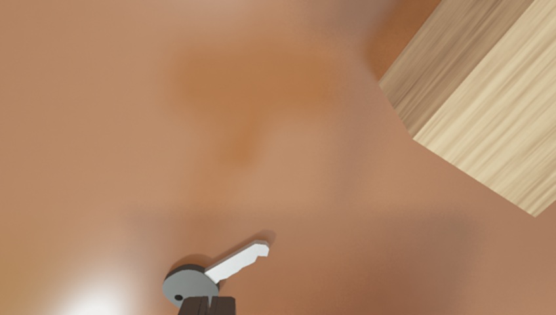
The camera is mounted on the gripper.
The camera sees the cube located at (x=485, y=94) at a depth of 9.8 cm.
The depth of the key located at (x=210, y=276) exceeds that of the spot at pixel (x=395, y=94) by 5.6 cm.
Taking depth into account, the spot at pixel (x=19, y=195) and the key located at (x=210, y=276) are 8.3 cm apart.
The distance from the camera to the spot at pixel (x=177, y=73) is 14.2 cm.
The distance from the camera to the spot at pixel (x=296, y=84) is 14.3 cm.
